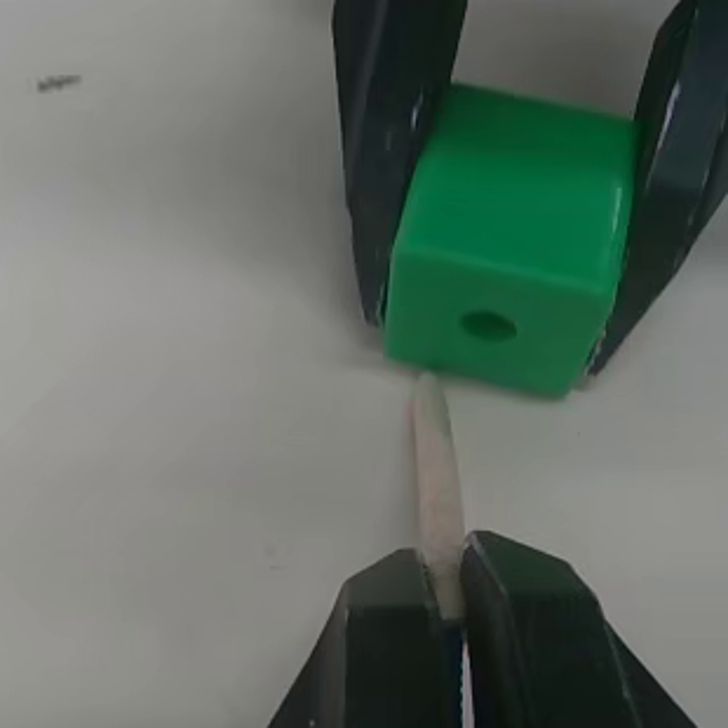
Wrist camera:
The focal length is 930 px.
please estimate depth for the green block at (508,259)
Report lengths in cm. ~11.6 centimeters
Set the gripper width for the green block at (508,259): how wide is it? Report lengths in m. ~0.028 meters
